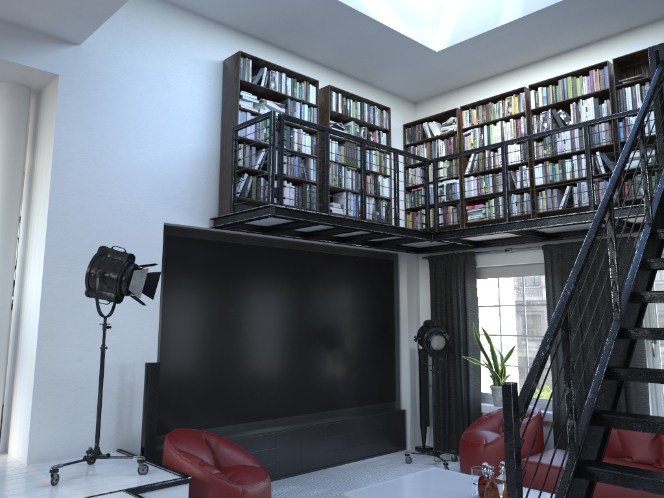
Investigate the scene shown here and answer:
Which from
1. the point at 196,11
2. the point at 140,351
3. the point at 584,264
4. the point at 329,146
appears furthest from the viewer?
the point at 329,146

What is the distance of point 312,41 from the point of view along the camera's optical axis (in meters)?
6.18

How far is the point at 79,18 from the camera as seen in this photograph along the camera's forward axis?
4376mm

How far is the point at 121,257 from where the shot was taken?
408cm

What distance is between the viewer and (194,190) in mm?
5390

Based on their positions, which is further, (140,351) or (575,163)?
(575,163)

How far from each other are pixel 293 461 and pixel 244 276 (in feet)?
6.41

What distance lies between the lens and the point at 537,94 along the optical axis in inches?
249

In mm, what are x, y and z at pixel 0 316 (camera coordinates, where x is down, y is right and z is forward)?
(711, -2612, 4534)

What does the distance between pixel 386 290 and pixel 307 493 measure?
9.00 feet

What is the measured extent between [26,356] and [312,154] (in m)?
3.27

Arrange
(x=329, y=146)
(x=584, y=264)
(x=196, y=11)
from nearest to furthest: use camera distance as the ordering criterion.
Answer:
1. (x=584, y=264)
2. (x=196, y=11)
3. (x=329, y=146)

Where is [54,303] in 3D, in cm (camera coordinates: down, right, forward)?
(60, -214, 443)

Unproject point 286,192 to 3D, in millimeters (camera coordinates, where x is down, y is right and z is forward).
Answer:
(-334, -462, 5804)

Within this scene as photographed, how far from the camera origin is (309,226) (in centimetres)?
543

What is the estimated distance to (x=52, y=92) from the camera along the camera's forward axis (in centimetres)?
473

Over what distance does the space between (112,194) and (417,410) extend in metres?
4.57

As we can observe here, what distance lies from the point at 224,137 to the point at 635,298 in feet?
12.9

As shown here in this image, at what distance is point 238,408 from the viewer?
5583 millimetres

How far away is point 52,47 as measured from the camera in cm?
465

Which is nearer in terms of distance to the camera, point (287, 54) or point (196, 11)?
point (196, 11)

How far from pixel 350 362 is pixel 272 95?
3.14 metres

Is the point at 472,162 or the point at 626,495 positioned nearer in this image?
the point at 626,495
